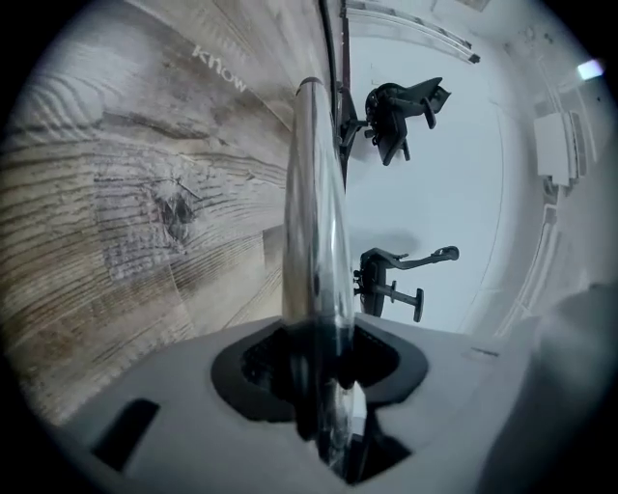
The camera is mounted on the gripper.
Measured from the camera, the spot at (273,187) sits behind the spot at (189,166) by 148 mm.
Relative to the camera, the spot at (214,142) sits at a depth of 112 mm.
Relative to the camera, the spot at (178,262) sits at a depth of 98 mm.
